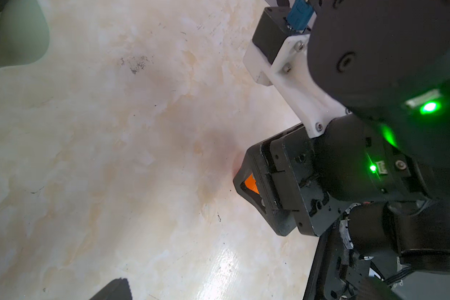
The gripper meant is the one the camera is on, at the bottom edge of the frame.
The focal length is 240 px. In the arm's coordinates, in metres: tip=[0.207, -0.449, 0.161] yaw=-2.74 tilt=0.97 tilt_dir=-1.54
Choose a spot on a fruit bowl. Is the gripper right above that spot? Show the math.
Fruit bowl: at (21, 22)
Spot straight below the gripper: (161, 281)
Offset right in the image ≈ -0.129 m
Offset up in the image ≈ 0.158 m
Image right, in the arm's axes = (cos(yaw), sin(yaw)) = (cos(-2.74), sin(-2.74)) = (-0.920, -0.391)
Image up, in the arm's axes = (-sin(yaw), cos(yaw)) = (0.391, -0.920)
Move = offset right × image right + offset up × image up = -0.129 × (-0.920, -0.391) + 0.158 × (0.391, -0.920) = (0.180, -0.095) m
Goal = tip + move = (0.207, -0.449) + (0.180, -0.095) = (0.387, -0.544) m
Length of the move = √(0.180² + (-0.095)²) = 0.204 m
Lined up (within 0.02 m)? 0.204 ≥ 0.02, so no
